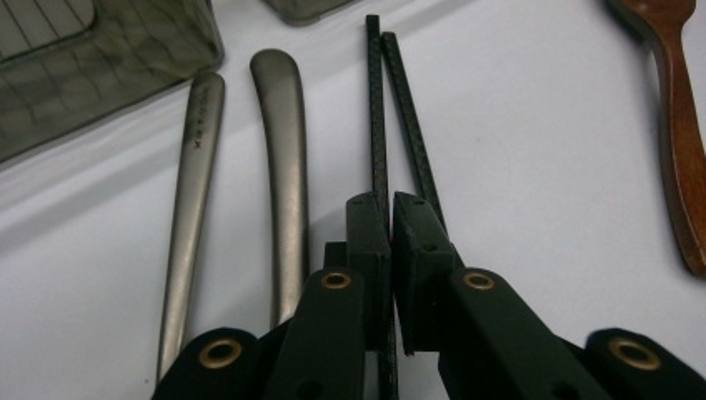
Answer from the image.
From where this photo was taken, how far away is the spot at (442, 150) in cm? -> 13.3
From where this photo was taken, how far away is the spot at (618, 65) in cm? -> 15.9
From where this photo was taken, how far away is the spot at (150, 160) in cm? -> 12.5
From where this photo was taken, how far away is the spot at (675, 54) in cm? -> 14.7
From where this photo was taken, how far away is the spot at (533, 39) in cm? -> 16.5
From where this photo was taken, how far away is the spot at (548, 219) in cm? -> 12.2
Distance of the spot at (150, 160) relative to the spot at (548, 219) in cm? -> 13.8
